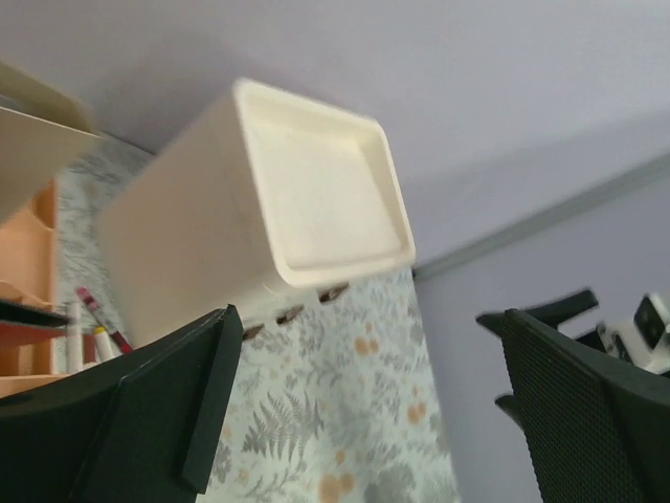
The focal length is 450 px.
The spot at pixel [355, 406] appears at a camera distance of 30.4 inches.
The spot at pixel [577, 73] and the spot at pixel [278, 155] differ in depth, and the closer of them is the spot at pixel [278, 155].
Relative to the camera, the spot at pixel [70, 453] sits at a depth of 2.8 inches.
